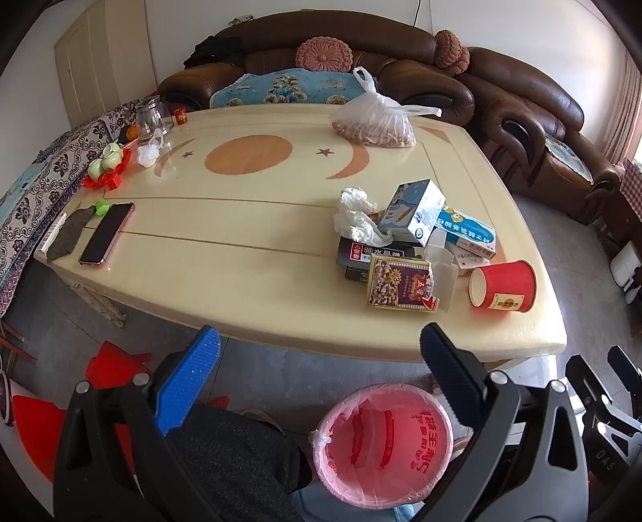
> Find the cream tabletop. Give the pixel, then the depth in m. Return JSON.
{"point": [241, 265], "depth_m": 0.326}
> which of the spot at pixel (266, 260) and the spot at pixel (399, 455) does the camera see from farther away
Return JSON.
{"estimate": "spot at pixel (399, 455)"}
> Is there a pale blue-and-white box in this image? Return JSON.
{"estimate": true}
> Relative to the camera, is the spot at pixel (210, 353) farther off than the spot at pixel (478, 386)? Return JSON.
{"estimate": true}
